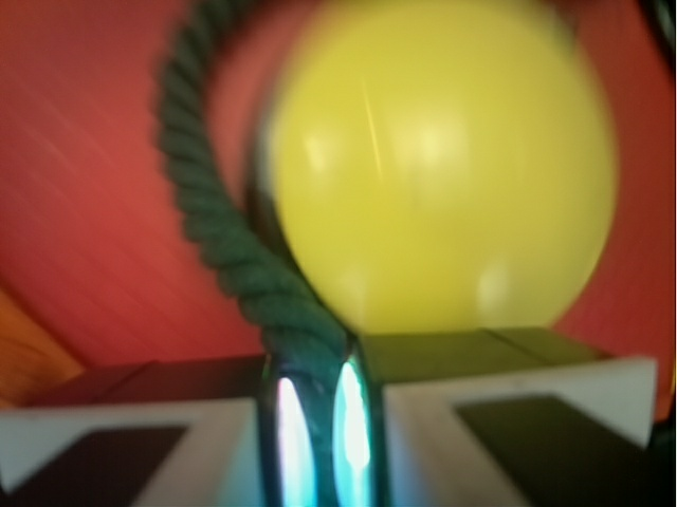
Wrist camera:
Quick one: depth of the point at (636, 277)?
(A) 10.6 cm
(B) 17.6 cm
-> A
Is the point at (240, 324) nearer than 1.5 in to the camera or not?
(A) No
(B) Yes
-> A
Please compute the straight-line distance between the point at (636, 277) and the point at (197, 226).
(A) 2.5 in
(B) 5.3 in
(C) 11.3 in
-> B
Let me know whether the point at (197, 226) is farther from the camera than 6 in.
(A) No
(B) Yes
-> A
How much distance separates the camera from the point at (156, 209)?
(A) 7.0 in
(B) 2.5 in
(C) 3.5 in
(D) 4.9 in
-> C
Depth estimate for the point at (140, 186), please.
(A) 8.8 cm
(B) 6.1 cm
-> A
